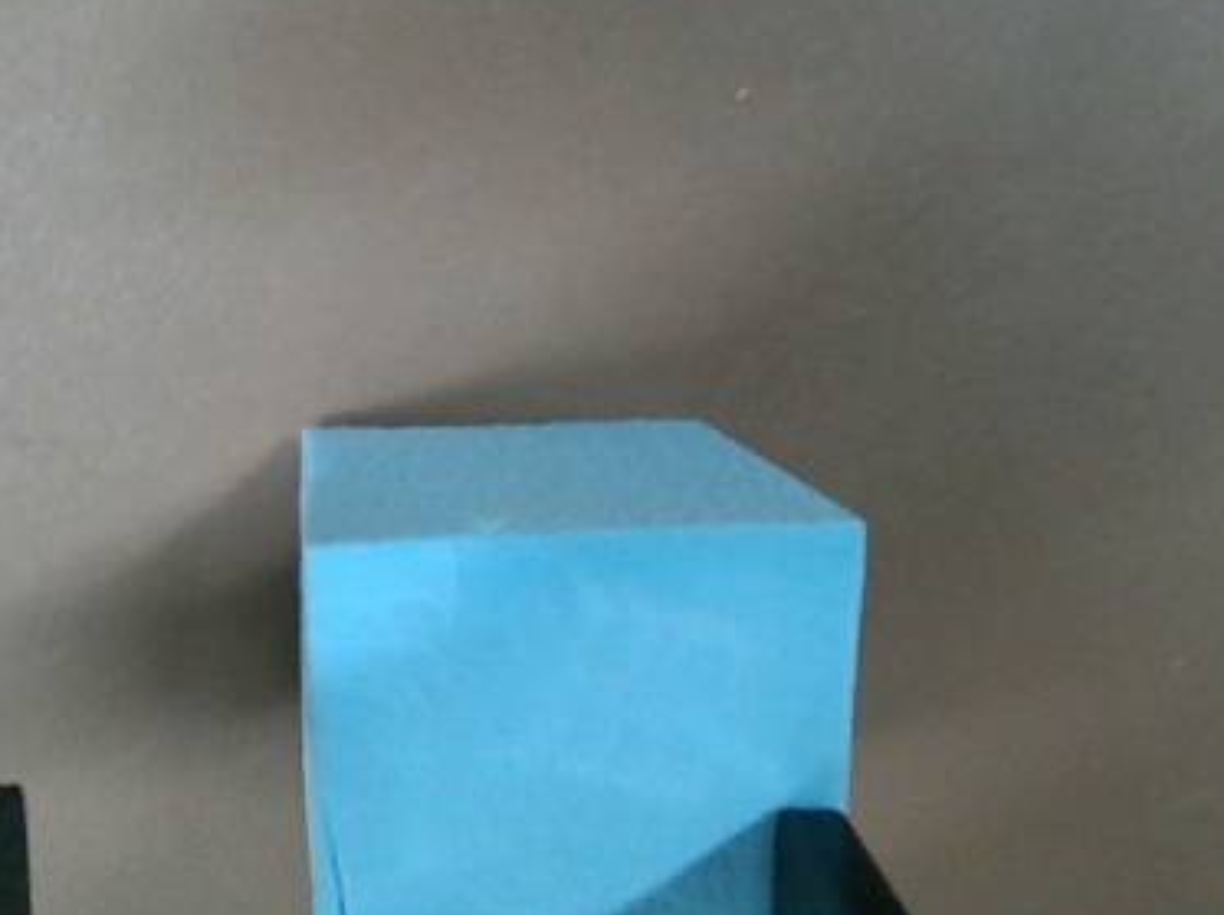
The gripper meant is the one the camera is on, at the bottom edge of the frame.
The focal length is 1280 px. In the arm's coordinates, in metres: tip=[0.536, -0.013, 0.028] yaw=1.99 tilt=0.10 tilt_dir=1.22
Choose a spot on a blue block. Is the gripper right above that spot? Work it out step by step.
Blue block: pixel (585, 624)
Going straight down, the gripper lands at: (402, 871)
Error right in the image ≈ 0.020 m
Error up in the image ≈ 0.040 m
Image right, in the arm's axes = (cos(yaw), sin(yaw)) = (cos(1.99), sin(1.99)) = (-0.407, 0.913)
Image up, in the arm's axes = (-sin(yaw), cos(yaw)) = (-0.913, -0.407)
Move = error right * image right + error up * image up = 0.020 * (-0.407, 0.913) + 0.040 * (-0.913, -0.407) = (-0.045, 0.002) m
Target = tip + move = (0.536, -0.013) + (-0.045, 0.002) = (0.491, -0.011) m
Length of the move = sqrt((-0.045)^2 + 0.002^2) = 0.045 m
Lined up (within 0.02 m)? 0.045 >= 0.02, so no
